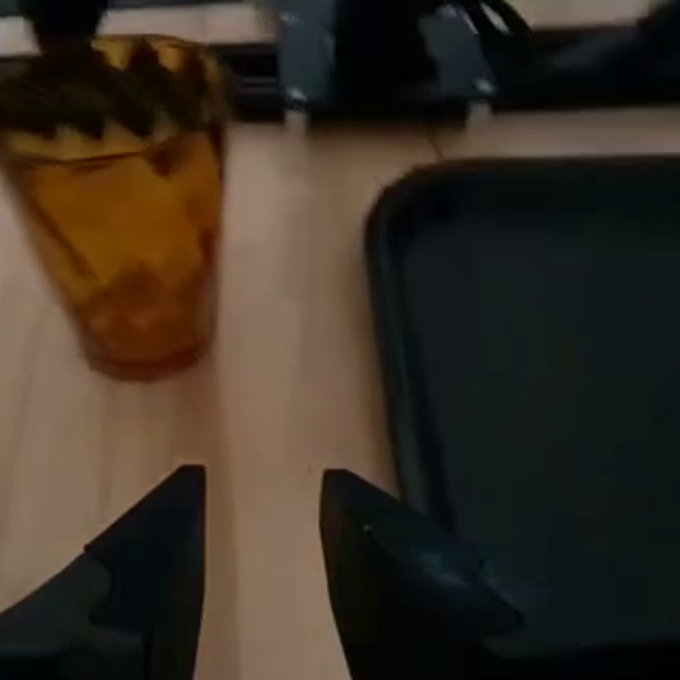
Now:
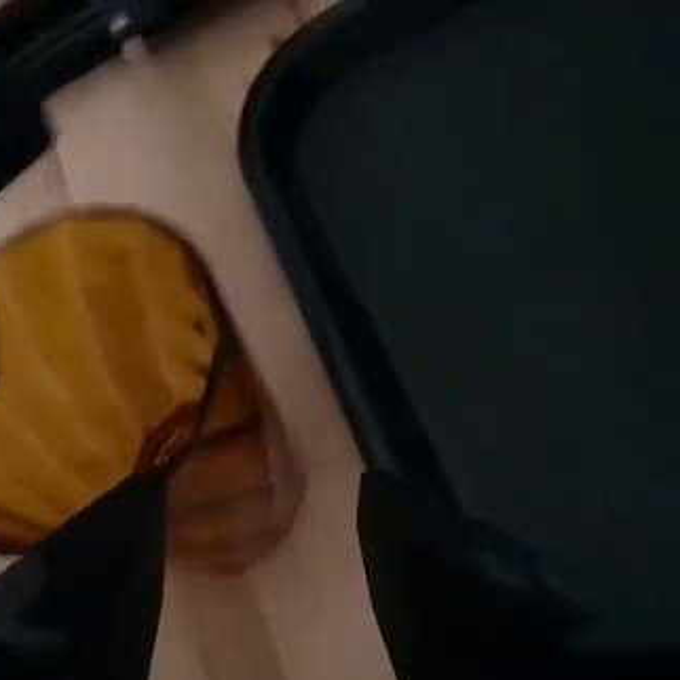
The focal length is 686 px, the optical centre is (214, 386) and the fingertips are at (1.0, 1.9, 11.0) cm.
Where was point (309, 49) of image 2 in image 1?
[454, 178]
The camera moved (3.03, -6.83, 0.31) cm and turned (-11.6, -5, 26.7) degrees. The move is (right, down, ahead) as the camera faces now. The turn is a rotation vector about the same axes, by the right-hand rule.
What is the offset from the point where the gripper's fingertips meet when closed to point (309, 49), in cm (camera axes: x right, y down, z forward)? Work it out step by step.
Same point in image 1: (454, 178)
Lens distortion: small
Corrected for the turn = (454, 178) rotated by (11.6, 5, -26.7) degrees = (379, -107)
Disparity in y = -107 - 49 = -156 px
Pixels from centre = -107 - 386 = -493 px
Depth = (focal length * move down - pixels from centre * move ahead) / disparity = (686 * (-6.83) - (-493) * 0.31) / (-156) = (-4685.38 - (-152.83)) / (-156) = -4532.55 / (-156) = 29.1 cm
Right of the camera = (x - centre x) * depth / focal length = (309 - 214) * 29.1 / 686 = 4.0 cm
Down from the camera = (y - centre y) * depth / focal length = (49 - 386) * 29.1 / 686 = -14.3 cm
From the fingertips = (right, down, depth) - fingertips = (4.0, -14.3, 29.1) - (1.0, 1.9, 11.0) = (3.0, -16.2, 18.1) cm
Between the fingers? no
